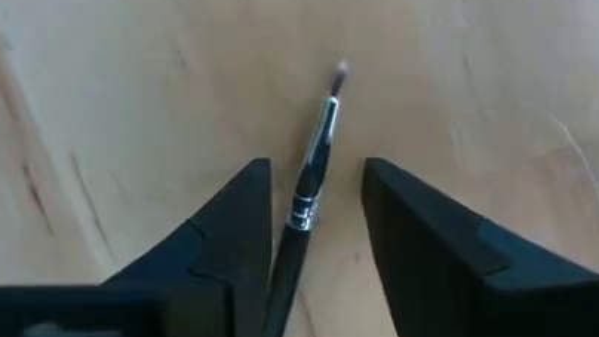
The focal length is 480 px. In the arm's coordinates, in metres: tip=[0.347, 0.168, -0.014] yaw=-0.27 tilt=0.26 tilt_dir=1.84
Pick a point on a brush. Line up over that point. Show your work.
Brush: pixel (315, 158)
Spot straight below the gripper: (327, 180)
Offset right in the image: about -0.003 m
Offset up in the image: about 0.006 m
Image right, in the arm's axes = (cos(yaw), sin(yaw)) = (cos(-0.27), sin(-0.27)) = (0.964, -0.267)
Image up, in the arm's axes = (-sin(yaw), cos(yaw)) = (0.267, 0.964)
Move = offset right * image right + offset up * image up = -0.003 * (0.964, -0.267) + 0.006 * (0.267, 0.964) = (-0.001, 0.007) m
New position = tip + move = (0.347, 0.168) + (-0.001, 0.007) = (0.346, 0.175) m
Length of the move = sqrt((-0.001)^2 + 0.007^2) = 0.007 m
Lined up before moving (within 0.02 m)? 0.007 < 0.02, so yes
